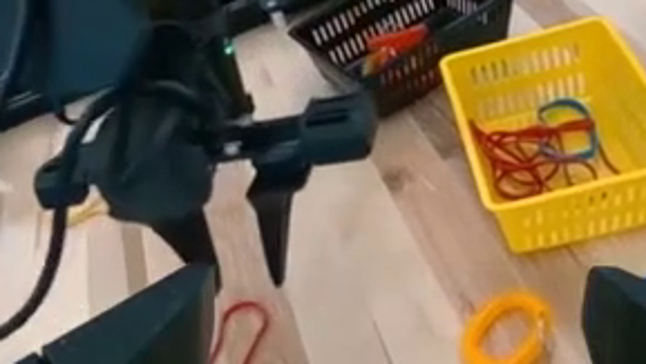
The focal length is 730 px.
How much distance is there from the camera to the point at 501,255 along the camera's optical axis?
43.6 cm

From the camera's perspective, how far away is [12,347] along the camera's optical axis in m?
0.499

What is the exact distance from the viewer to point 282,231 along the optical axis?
0.393 metres

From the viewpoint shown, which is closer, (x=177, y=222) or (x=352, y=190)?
(x=177, y=222)

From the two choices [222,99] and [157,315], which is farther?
[222,99]

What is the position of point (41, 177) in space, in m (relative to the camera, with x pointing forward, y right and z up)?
(0.386, -0.149, 0.002)

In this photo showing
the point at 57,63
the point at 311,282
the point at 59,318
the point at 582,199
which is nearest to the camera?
the point at 57,63

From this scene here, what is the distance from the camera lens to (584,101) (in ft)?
1.640

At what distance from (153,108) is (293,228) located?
0.215m

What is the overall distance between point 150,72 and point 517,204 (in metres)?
0.203

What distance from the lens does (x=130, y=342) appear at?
0.255ft

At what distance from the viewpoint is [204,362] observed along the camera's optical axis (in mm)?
101

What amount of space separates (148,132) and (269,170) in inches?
3.25

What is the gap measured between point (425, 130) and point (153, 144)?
0.281 metres

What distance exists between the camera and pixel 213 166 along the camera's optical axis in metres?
0.323

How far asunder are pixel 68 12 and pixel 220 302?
25.2cm

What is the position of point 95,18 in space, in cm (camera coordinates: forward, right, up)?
(26.7, -8.4, 6.0)

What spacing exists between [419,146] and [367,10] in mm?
154

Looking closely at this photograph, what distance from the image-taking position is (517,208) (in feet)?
1.277

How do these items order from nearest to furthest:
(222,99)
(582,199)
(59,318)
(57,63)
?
(57,63) → (222,99) → (582,199) → (59,318)

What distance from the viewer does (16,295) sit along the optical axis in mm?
537

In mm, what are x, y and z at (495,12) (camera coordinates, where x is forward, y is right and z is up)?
(553, 132, 130)

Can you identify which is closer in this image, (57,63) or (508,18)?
(57,63)
